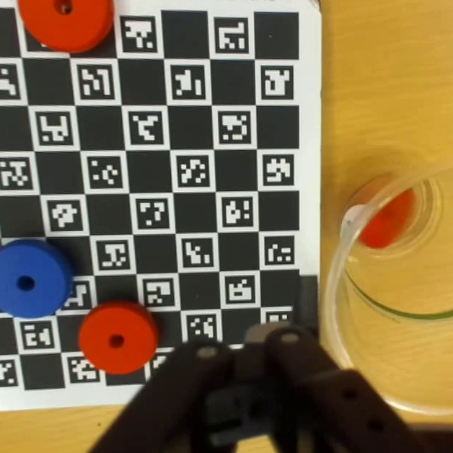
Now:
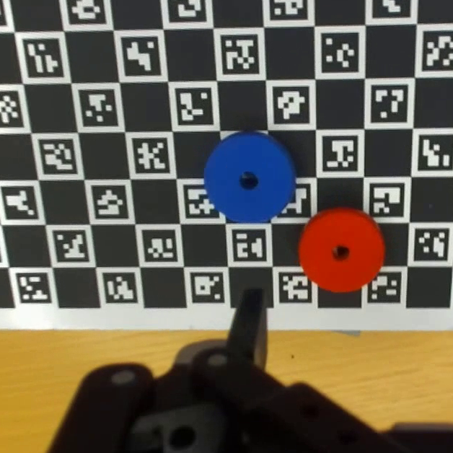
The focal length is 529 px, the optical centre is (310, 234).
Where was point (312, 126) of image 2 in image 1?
[86, 233]
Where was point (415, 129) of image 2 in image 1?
[177, 234]
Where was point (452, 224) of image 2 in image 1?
[218, 310]
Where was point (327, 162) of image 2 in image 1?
[102, 262]
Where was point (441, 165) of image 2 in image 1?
[203, 263]
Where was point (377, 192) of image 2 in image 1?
[150, 286]
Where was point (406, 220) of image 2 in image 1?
[178, 308]
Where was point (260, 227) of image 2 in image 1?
[46, 319]
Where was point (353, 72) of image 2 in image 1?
[118, 188]
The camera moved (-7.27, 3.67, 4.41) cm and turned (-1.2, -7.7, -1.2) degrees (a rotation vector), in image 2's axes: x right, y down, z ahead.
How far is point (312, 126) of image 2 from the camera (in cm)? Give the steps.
Same point in image 1: (86, 233)
Lens distortion: small
Corrected for the turn = (86, 233) rotated by (1.2, 7.7, 1.2) degrees = (166, 218)
Parallax in x = 166 - 312 = -146 px
Pixels from centre = 166 - 310 = -144 px
Depth = (focal length * move right - pixels from centre * move ahead) / parallax = (529 * (-7.27) - (-144) * 4.41) / (-146) = (-3845.83 - (-635.04)) / (-146) = -3210.79 / (-146) = 22.0 cm
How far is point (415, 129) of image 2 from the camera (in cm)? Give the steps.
Same point in image 1: (177, 234)
Lens distortion: small
Corrected for the turn = (177, 234) rotated by (1.2, 7.7, 1.2) degrees = (251, 221)
Parallax in x = 251 - 415 = -164 px
Pixels from centre = 251 - 310 = -59 px
Depth = (focal length * move right - pixels from centre * move ahead) / parallax = (529 * (-7.27) - (-59) * 4.41) / (-164) = (-3845.83 - (-260.19)) / (-164) = -3585.64 / (-164) = 21.9 cm
